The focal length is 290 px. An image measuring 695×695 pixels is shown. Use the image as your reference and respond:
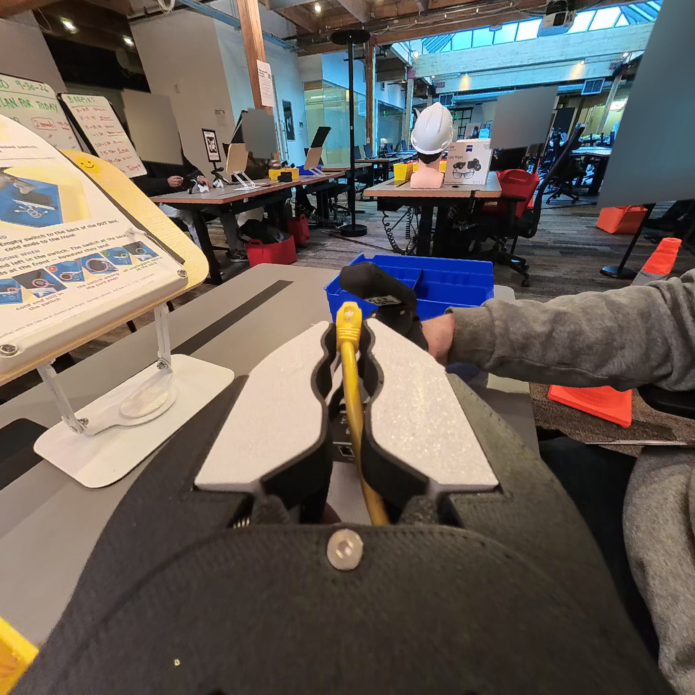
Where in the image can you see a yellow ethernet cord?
(353,395)

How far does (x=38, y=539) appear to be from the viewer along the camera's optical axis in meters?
0.291

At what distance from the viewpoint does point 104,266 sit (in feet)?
1.146

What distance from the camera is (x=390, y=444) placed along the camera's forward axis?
71 mm

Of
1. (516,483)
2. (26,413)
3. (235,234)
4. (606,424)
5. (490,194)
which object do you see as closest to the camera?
(516,483)

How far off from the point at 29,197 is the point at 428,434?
1.644 ft

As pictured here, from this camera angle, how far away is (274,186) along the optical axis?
8.439 ft

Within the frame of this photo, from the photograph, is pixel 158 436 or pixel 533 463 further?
pixel 158 436

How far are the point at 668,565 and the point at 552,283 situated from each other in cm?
273.5

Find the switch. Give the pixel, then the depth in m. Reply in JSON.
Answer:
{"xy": [343, 449], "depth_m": 0.305}

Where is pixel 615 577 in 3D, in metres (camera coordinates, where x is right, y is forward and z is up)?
(0.239, 0.260, -0.205)

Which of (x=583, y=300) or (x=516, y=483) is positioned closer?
(x=516, y=483)

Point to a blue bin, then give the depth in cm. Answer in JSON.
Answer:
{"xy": [451, 278], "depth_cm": 62.9}

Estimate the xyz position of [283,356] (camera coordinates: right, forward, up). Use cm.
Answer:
(-2.2, 10.2, -0.3)

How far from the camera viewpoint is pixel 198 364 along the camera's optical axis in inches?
20.22

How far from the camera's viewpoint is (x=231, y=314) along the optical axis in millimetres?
673

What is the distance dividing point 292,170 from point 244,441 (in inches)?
145.25

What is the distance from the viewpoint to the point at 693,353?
322mm

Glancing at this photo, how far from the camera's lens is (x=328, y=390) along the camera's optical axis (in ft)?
0.355

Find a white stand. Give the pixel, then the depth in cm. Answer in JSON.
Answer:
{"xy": [113, 413], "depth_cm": 41.8}

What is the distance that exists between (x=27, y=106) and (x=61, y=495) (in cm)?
146.9

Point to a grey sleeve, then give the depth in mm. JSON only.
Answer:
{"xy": [564, 338], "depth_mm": 353}
